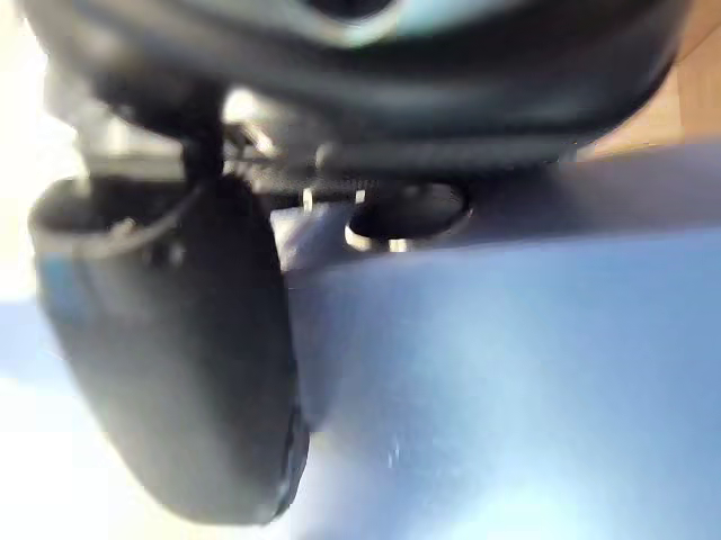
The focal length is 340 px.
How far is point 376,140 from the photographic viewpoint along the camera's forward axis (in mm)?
57

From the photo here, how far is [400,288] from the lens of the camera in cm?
6.6

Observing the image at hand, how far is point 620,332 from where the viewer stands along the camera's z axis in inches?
2.50

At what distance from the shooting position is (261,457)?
6.6 cm

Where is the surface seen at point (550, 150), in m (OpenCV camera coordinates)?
(0.035, -0.024, 0.065)

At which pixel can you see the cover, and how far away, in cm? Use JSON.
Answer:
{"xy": [508, 371], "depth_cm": 6.9}

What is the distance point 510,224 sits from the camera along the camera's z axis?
0.218ft

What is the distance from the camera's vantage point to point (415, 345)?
70 mm

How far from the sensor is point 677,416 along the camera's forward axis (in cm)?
6.8

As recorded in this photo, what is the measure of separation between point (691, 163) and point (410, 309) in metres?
0.072

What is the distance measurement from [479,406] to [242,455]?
48mm

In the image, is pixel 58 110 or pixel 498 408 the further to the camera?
pixel 498 408

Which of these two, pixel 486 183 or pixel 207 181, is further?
pixel 486 183

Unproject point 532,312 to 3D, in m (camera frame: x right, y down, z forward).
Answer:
(0.031, 0.007, 0.064)

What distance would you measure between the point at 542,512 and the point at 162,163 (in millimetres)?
108

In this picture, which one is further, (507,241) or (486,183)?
(486,183)

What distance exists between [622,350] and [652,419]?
0.061 ft

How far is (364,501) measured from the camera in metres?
0.086
